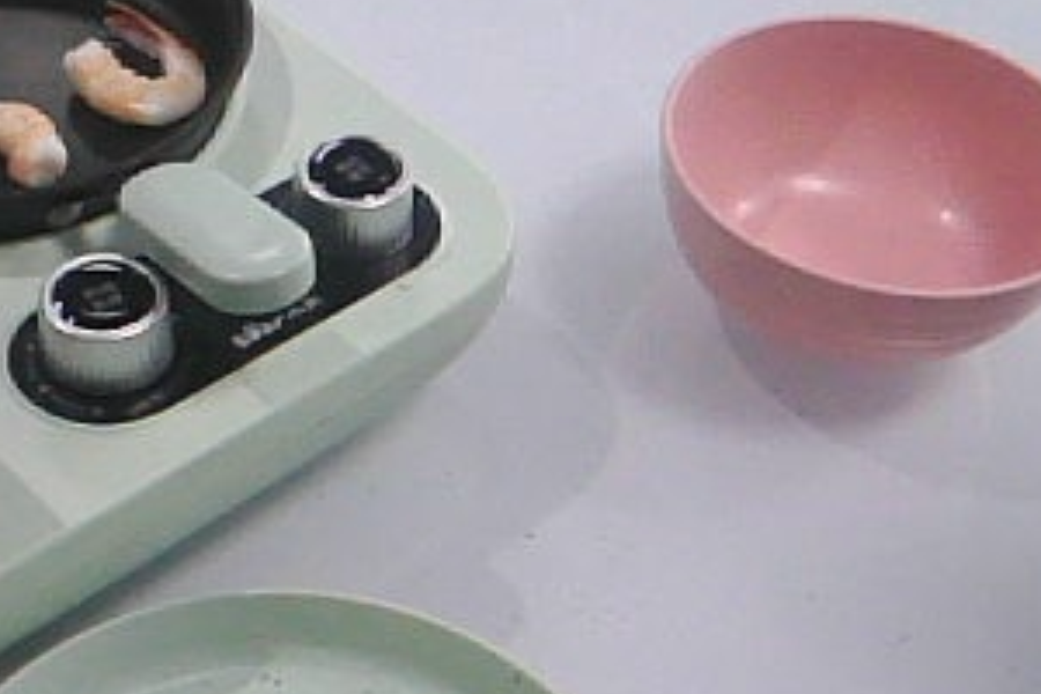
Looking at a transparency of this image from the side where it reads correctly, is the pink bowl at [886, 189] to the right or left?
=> right
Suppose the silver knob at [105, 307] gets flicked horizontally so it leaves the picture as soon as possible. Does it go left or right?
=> left
